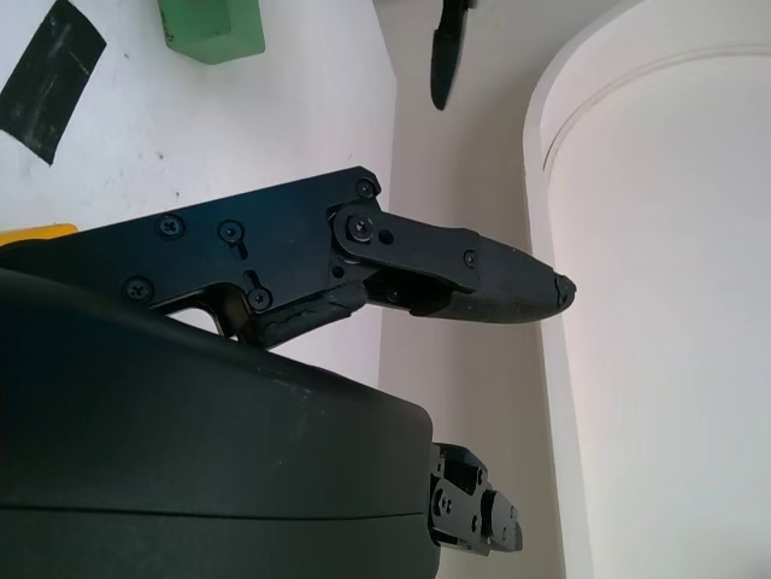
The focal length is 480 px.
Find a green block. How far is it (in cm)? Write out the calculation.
Location: (210, 30)
Edge pixels: (164, 31), (262, 31)
Span in pixels = 262 - 164 = 98 px
Real span ≈ 6.2 cm
Depth = focal length × real span / span in pixels = 480 × 6.2 / 98 = 30.4 cm
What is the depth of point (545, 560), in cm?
61.3
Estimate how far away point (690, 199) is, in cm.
83.7
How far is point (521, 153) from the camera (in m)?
0.987
